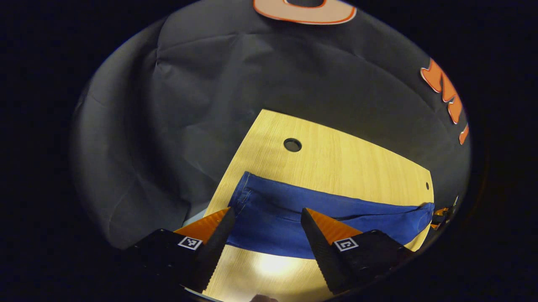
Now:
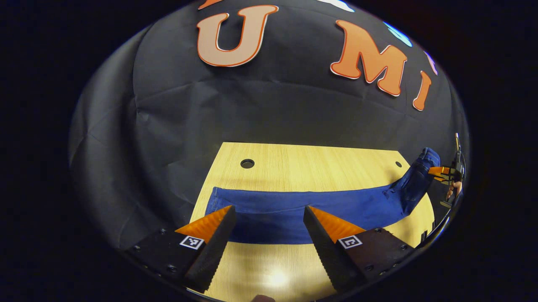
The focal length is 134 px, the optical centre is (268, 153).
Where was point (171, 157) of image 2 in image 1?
[193, 118]
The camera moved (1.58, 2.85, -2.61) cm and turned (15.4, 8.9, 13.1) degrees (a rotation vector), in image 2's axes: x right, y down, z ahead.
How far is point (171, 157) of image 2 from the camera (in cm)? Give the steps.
Match in image 1: (193, 118)
Lens distortion: too large to triangulate
Estimated depth: about 49.6 cm
